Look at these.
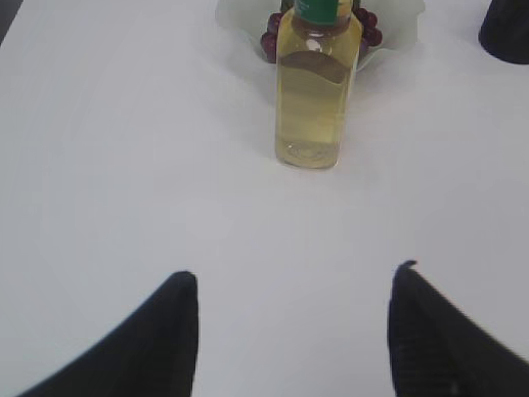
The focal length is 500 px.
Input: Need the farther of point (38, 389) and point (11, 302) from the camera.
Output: point (11, 302)
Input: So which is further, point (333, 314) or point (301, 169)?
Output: point (301, 169)
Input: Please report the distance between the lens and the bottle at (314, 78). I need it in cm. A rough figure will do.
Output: 36 centimetres
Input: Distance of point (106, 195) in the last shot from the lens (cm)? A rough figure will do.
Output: 43 centimetres
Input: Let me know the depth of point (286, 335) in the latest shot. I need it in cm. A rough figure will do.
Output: 36 centimetres
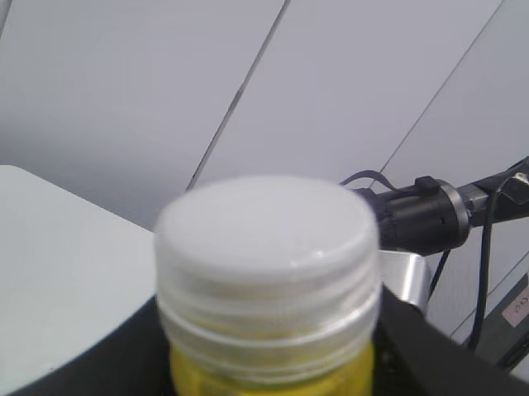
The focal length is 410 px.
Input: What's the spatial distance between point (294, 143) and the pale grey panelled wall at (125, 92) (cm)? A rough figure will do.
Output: 33 centimetres
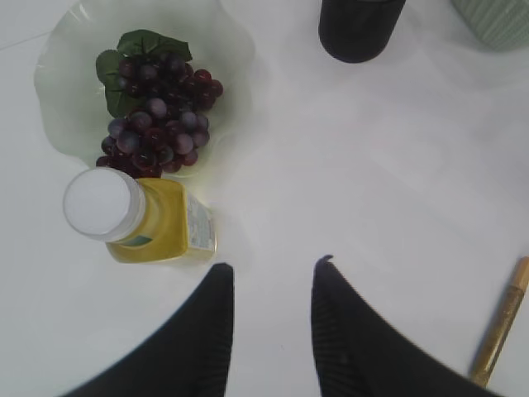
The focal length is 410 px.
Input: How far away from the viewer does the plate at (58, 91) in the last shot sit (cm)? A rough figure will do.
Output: 41 centimetres
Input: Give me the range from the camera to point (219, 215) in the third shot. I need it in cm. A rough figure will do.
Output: 42 centimetres
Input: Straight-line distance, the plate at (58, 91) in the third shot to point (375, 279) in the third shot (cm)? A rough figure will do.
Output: 37 centimetres
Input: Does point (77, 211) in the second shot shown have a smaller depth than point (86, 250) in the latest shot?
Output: no
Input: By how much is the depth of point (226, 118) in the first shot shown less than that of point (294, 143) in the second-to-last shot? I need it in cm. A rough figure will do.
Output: 31 centimetres
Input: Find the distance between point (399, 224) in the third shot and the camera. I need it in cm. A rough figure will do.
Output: 41 centimetres
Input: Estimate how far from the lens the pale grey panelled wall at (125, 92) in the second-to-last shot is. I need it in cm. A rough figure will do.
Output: 73 centimetres
